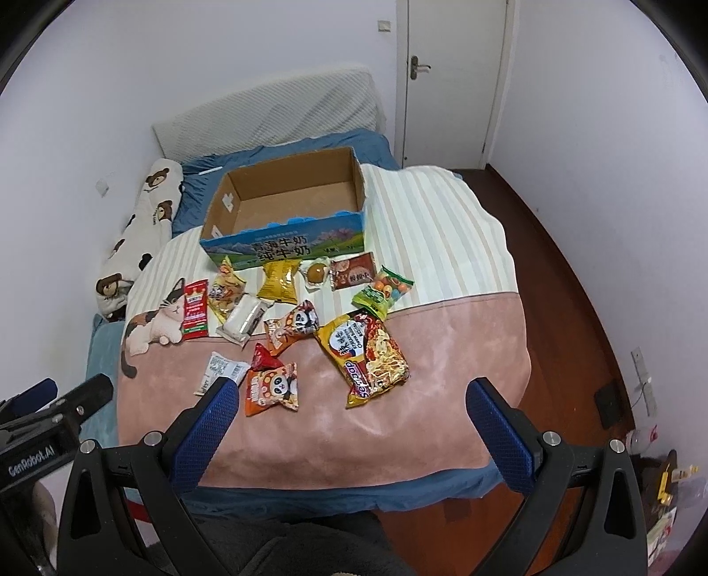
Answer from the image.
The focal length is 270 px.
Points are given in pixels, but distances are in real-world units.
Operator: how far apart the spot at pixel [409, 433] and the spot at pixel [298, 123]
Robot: Roughly 1.79m in a straight line.
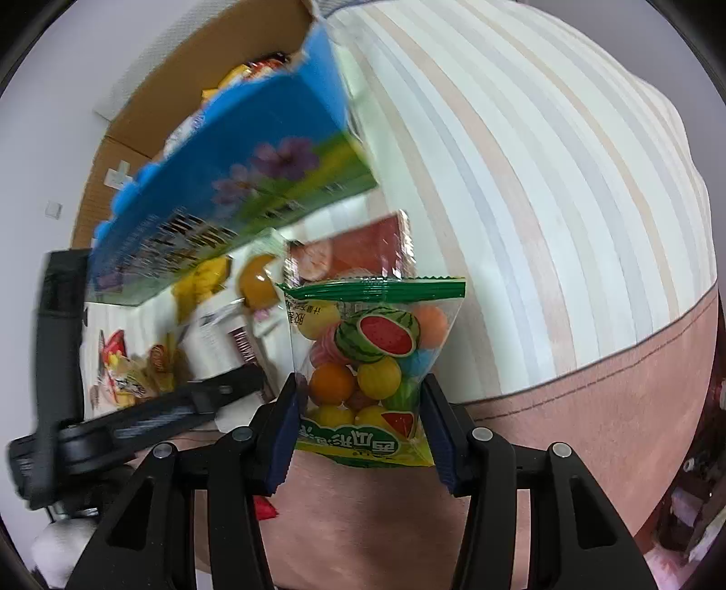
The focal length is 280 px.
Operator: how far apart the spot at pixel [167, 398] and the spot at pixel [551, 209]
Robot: Roughly 0.23m in a straight line.
